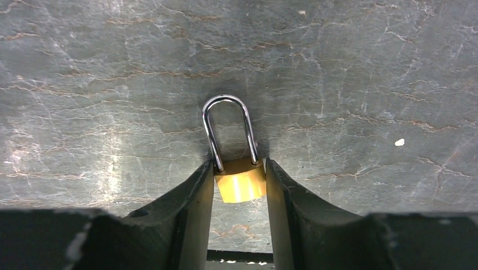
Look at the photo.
**Is the breadth of the brass padlock at (239, 174) smaller than 4 centimetres? Answer yes or no.**
Yes.

